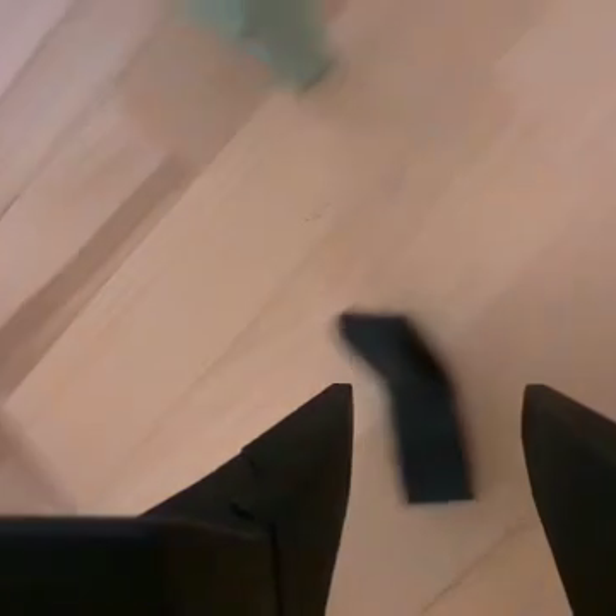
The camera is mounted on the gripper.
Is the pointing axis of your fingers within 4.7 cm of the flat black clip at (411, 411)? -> yes
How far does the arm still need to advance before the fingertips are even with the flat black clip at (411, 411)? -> 4.1 cm
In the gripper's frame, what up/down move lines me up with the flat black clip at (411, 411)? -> 2.4 cm down
